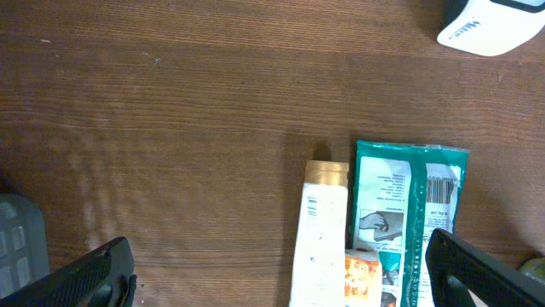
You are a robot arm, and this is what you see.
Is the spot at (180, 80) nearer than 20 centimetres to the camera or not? No.
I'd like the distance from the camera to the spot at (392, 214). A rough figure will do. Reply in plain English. I'd say 33 centimetres.
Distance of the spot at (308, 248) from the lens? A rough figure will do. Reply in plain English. It's 30 centimetres away.
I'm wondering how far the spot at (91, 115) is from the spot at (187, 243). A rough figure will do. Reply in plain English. Best guess: 19 centimetres.
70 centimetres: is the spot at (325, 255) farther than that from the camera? No.
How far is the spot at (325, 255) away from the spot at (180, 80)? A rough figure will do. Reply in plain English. Close to 26 centimetres.
